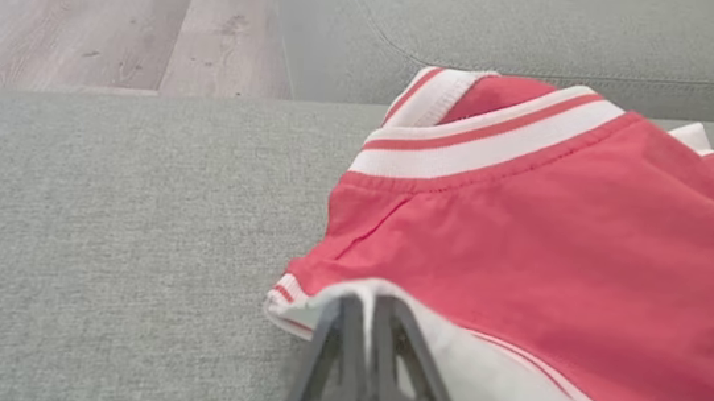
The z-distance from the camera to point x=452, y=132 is 216 mm.
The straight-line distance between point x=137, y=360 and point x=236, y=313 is 34 mm.
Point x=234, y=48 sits 1406 mm from the camera.
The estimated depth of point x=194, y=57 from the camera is 1332 mm.
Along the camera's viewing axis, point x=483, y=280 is 199 mm out.
